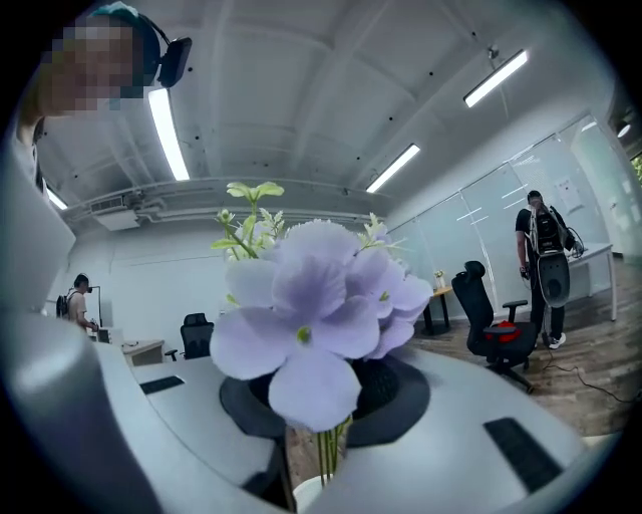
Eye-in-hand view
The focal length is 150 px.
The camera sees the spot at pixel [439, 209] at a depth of 2.859 m.
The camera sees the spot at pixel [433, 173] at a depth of 2.834 m.
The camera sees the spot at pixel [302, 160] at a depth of 3.055 m.
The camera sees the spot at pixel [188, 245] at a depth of 2.471 m.
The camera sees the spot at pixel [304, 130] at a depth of 2.376 m.
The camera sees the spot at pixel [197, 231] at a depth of 2.632 m.
